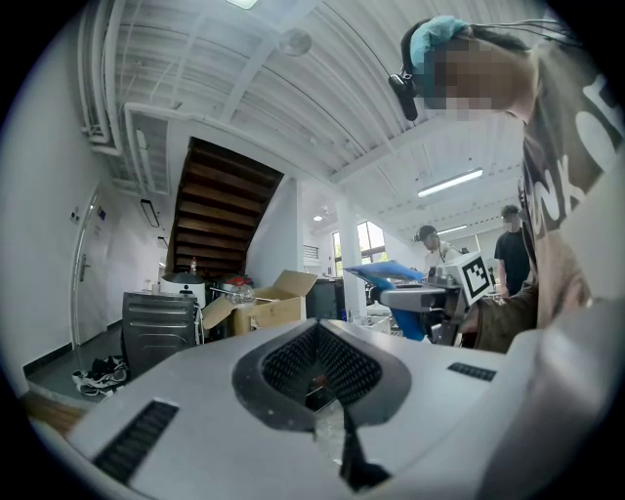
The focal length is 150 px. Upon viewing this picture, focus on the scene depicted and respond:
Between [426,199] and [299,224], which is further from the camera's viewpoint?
[426,199]

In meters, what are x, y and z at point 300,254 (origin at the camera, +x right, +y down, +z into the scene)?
(-0.163, 0.056, 1.727)

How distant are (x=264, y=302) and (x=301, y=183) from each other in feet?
5.395

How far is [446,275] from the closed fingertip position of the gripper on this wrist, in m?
0.221

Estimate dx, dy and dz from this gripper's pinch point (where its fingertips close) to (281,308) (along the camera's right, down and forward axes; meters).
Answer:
(-0.273, 0.426, 1.034)

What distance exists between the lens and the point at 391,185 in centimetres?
244.8

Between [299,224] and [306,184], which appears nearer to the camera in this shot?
[299,224]

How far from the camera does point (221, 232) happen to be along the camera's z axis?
2148mm

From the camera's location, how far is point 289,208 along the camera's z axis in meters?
1.960

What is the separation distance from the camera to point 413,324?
0.200m

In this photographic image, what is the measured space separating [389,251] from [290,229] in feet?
19.277

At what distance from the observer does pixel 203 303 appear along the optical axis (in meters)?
1.498

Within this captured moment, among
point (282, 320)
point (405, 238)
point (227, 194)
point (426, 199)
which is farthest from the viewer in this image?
point (405, 238)

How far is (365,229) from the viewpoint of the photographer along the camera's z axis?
6646 mm

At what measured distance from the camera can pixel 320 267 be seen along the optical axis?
16.178 feet

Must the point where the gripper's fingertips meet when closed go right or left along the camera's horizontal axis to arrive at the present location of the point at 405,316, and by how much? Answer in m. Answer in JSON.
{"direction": "right", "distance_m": 0.139}

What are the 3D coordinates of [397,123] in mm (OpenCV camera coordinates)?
(1000, -1509, 1294)

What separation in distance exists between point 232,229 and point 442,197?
436.6cm

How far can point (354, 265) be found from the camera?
2.102 metres

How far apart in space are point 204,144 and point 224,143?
1.218 feet

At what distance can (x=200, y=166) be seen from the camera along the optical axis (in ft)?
4.743

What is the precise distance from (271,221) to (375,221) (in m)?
2.466

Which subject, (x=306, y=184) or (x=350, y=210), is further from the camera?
(x=350, y=210)

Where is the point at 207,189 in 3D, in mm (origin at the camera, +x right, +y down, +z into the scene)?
(-1465, -824, 1689)

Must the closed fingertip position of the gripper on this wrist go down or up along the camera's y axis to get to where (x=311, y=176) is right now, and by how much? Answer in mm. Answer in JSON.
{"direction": "up", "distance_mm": 1063}

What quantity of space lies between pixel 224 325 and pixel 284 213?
1.711 m

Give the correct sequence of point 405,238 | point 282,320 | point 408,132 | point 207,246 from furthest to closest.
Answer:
point 405,238 → point 207,246 → point 408,132 → point 282,320
